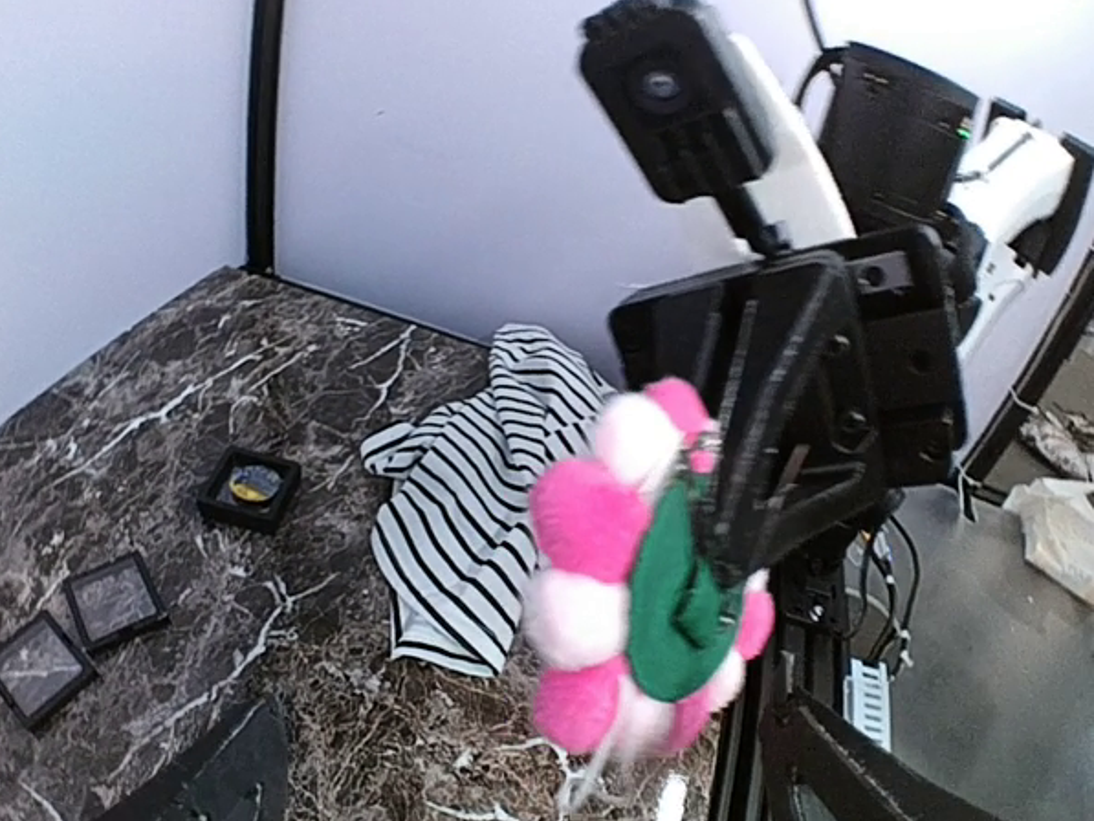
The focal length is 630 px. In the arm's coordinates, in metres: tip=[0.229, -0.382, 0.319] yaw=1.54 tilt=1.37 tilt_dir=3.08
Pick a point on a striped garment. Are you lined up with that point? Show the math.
Striped garment: pixel (453, 534)
Going straight down, the gripper lands at: (516, 739)
Error right in the image ≈ -0.002 m
Error up in the image ≈ 0.295 m
Image right, in the arm's axes = (cos(yaw), sin(yaw)) = (cos(1.54), sin(1.54)) = (0.031, 1.000)
Image up, in the arm's axes = (-sin(yaw), cos(yaw)) = (-1.000, 0.031)
Move = error right × image right + error up × image up = -0.002 × (0.031, 1.000) + 0.295 × (-1.000, 0.031) = (-0.295, 0.007) m
New position = tip + move = (0.229, -0.382) + (-0.295, 0.007) = (-0.066, -0.375) m
Length of the move = √((-0.295)² + 0.007²) = 0.295 m
Lined up (within 0.02 m)? 0.295 ≥ 0.02, so no
